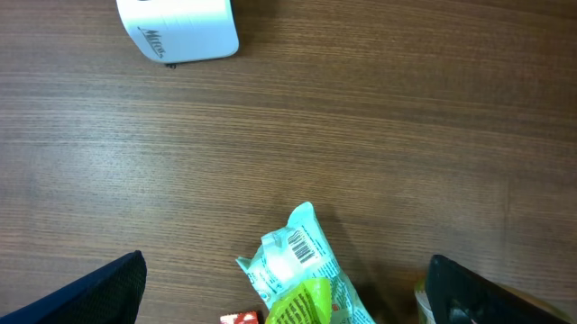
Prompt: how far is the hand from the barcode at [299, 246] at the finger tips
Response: 5.1 inches

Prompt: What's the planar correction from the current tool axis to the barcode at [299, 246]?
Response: 0.4 inches to the right, 3.1 inches down

